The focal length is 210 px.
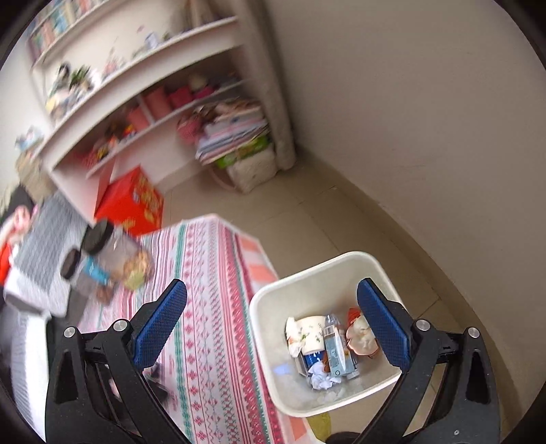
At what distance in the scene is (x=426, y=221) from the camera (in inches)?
16.66

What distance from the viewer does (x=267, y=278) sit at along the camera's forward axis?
0.439 meters

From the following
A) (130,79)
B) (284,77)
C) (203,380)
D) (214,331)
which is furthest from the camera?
(284,77)

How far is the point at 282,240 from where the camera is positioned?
73.9cm

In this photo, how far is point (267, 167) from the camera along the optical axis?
36.34 inches

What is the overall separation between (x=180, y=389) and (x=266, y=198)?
781 mm

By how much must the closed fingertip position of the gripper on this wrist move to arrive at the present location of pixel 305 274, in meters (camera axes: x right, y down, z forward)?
(0.052, 0.048, 0.209)

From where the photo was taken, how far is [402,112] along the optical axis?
34.6 cm

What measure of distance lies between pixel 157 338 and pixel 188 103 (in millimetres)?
1072

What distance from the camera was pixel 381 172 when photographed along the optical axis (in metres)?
0.527

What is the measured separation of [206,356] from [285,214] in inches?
24.21

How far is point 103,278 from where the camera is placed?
15.60 inches

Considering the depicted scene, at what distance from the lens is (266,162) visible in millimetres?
905

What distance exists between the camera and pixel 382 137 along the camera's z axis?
1.485 ft

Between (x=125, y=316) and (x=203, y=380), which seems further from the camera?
(x=125, y=316)

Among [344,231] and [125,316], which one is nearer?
[125,316]

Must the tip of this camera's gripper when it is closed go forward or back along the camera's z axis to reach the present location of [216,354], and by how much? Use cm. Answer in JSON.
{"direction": "forward", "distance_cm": 15.0}

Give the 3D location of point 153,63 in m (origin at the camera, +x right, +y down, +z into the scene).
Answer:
(-0.418, -0.556, 0.480)

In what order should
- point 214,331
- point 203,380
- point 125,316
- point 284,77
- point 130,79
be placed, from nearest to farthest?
point 203,380 < point 214,331 < point 125,316 < point 130,79 < point 284,77

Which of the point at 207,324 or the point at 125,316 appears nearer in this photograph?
the point at 207,324

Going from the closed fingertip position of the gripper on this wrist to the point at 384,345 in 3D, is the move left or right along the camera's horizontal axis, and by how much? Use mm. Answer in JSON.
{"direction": "right", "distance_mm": 47}

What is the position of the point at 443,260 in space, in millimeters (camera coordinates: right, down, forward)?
(431, 95, 397)

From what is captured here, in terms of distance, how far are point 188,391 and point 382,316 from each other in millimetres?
340

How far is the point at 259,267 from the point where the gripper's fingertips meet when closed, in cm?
34.7

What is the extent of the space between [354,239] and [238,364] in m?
0.533

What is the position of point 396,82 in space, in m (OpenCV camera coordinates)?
(0.258, -0.296, 0.311)

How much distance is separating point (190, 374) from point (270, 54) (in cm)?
100.3
